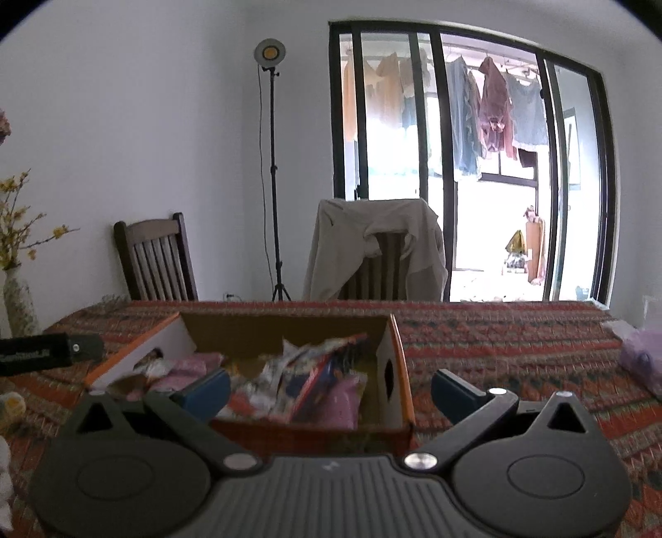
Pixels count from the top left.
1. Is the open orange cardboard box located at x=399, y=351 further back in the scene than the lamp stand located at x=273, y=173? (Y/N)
N
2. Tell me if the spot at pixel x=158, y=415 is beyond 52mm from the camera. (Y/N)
Y
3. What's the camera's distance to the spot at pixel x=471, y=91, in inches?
It's about 79.1in away.
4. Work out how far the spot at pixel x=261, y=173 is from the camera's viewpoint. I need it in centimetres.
I'd say 182.0cm.
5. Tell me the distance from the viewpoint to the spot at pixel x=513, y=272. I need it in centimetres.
Close to 339.1cm.
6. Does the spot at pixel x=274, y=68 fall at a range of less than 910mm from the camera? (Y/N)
N
